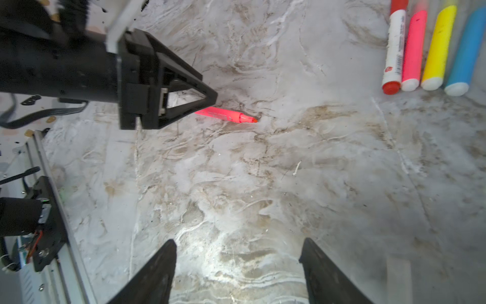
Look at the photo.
**Question:** If the goal is to move the gripper away from the pink pen near <412, 60>, is the correct sideways direction left or right?
**Answer:** left

**Question:** Should the gripper be moved down or up in the picture so that it moves away from the red cap near <390, 88>?
**Answer:** down

**Question:** What horizontal direction in the frame should the red cap near <390, 88> be shifted so that it lines up with the gripper?
**Answer:** left

**Question:** Quick one: down or up in the image to get the gripper clear of the pink pen near <412, 60>?
**Answer:** down

**Question:** Would the gripper's fingertips be past the pink pen near <412, 60> after a 30 cm push forward? Reply YES or NO.
**Answer:** YES

